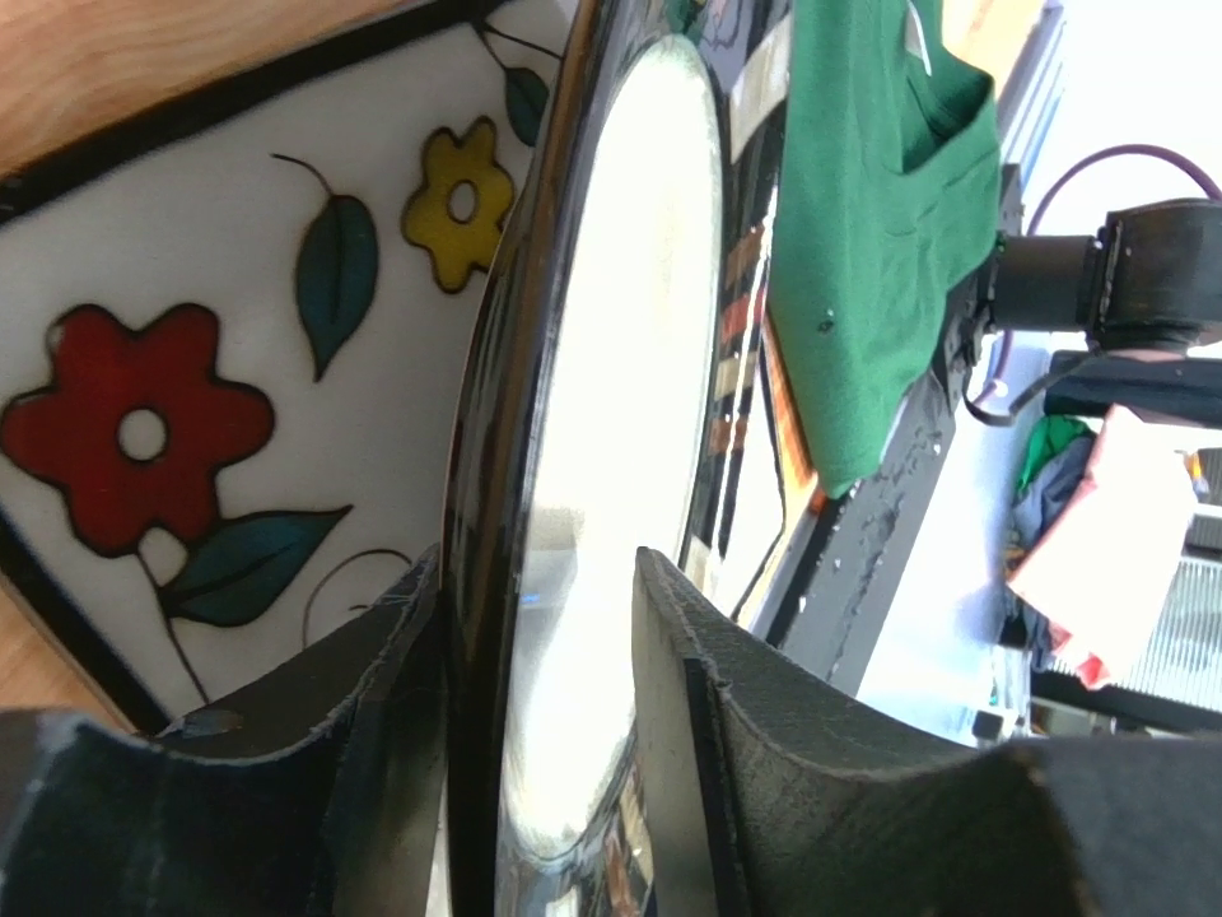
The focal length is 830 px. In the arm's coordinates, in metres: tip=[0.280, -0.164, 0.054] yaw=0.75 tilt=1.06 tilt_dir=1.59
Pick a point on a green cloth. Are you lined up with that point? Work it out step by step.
Green cloth: at (887, 195)
Going straight down, the gripper lands at: (547, 571)
Gap right in the picture ≈ 0.240 m
Gap up in the picture ≈ 0.096 m
Picture right, in the arm's axes = (cos(yaw), sin(yaw)) = (cos(0.75), sin(0.75)) = (0.732, 0.682)
Picture up, in the arm's axes = (-sin(yaw), cos(yaw)) = (-0.682, 0.732)
Move = gap right × picture right + gap up × picture up = 0.240 × (0.732, 0.682) + 0.096 × (-0.682, 0.732) = (0.110, 0.234) m
Goal = tip + move = (0.280, -0.164) + (0.110, 0.234) = (0.390, 0.070) m
Length of the move = √(0.110² + 0.234²) = 0.259 m
Lined up (within 0.02 m)? 0.259 ≥ 0.02, so no
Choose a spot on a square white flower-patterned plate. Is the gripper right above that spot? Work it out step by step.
Square white flower-patterned plate: at (140, 352)
Going straight down, the gripper lands at: (547, 571)
Gap right in the picture ≈ -0.055 m
Gap up in the picture ≈ 0.039 m
Picture right, in the arm's axes = (cos(yaw), sin(yaw)) = (cos(0.75), sin(0.75)) = (0.732, 0.682)
Picture up, in the arm's axes = (-sin(yaw), cos(yaw)) = (-0.682, 0.732)
Move = gap right × picture right + gap up × picture up = -0.055 × (0.732, 0.682) + 0.039 × (-0.682, 0.732) = (-0.067, -0.009) m
Goal = tip + move = (0.280, -0.164) + (-0.067, -0.009) = (0.213, -0.173) m
Length of the move = √((-0.067)² + (-0.009)²) = 0.068 m
Lined up (within 0.02 m)? 0.068 ≥ 0.02, so no
